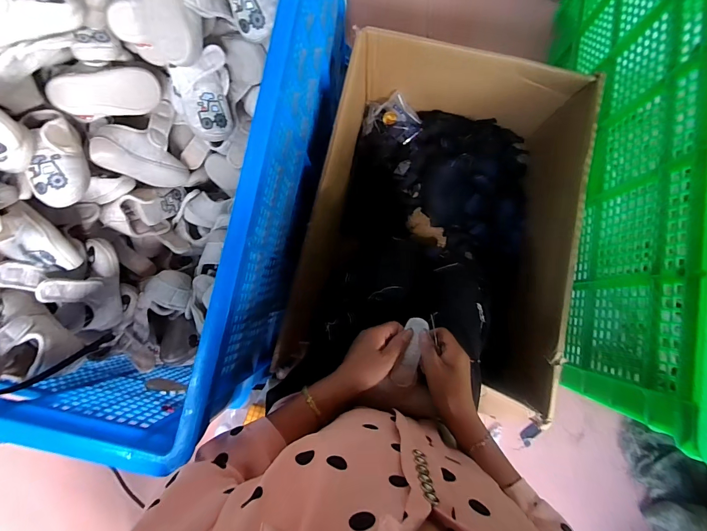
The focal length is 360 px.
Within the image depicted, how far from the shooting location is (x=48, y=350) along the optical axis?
467 mm

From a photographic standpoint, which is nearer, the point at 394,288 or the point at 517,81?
the point at 394,288

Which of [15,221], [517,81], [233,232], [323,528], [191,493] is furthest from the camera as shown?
[517,81]

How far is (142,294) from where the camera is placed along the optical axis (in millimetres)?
627

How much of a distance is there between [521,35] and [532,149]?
0.465 m

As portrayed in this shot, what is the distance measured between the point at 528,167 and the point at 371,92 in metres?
0.447

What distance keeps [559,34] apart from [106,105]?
41.17 inches

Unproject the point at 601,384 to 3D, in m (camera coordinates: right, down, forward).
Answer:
(0.400, 0.193, 0.575)

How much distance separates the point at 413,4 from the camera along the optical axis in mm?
1011

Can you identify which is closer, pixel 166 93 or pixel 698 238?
pixel 698 238

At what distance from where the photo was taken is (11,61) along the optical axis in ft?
1.522

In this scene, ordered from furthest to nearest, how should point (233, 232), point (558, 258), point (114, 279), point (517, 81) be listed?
point (517, 81), point (558, 258), point (114, 279), point (233, 232)

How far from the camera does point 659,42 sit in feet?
1.860

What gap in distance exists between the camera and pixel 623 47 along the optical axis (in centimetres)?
65.5

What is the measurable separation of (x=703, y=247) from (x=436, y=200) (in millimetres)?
564

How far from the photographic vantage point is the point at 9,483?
39.55 inches

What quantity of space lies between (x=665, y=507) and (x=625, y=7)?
1.088 metres

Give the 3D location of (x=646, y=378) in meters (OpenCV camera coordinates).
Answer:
(0.414, 0.160, 0.502)

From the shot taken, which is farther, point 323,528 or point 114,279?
point 114,279

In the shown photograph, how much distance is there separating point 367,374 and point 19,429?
1.312 ft

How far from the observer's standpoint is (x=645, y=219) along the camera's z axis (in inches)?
21.21

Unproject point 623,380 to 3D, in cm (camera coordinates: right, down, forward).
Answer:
(39.9, 17.0, 52.5)

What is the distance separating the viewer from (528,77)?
78.9cm
